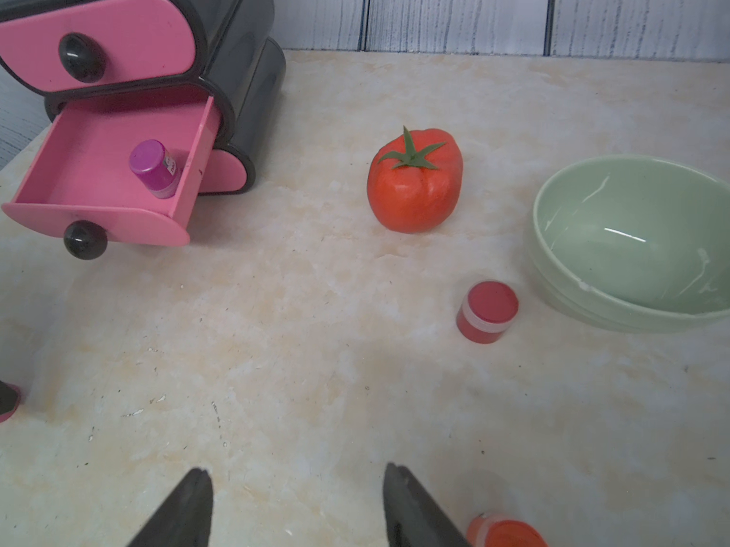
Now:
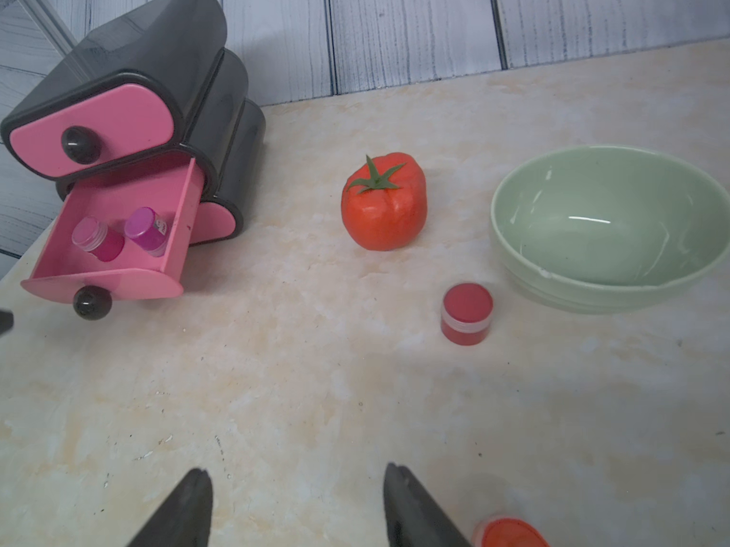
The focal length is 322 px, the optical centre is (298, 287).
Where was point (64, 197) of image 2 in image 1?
[53, 116]
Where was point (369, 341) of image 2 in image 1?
[380, 325]
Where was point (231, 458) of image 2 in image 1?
[228, 426]
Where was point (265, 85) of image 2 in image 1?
[287, 26]
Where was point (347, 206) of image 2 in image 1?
[377, 180]
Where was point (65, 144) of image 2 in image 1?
[63, 53]
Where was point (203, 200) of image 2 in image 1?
[215, 145]
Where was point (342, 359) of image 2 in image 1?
[351, 340]
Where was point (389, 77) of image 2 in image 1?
[423, 41]
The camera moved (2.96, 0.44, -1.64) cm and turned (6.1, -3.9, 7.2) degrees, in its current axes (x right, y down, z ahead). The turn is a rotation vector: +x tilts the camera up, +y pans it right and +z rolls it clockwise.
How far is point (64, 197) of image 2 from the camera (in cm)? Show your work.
Match in image 1: (53, 116)
Lens distortion: small, but non-square pixels can throw off triangulation
Estimated depth: about 36.1 cm
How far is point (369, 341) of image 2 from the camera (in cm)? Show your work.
Match in image 1: (380, 325)
Lens distortion: small
Corrected for the turn = (380, 325) rotated by (-6.1, 3.9, -7.2) degrees = (412, 349)
Disparity in x = 412 - 369 = 43 px
Pixels from centre = 412 - 298 = 114 px
Depth = (focal length * move right - pixels from centre * move ahead) / disparity = (322 * 2.96 - 114 * (-1.64)) / 43 = (953.12 - (-186.96)) / 43 = 1140.08 / 43 = 26.5 cm
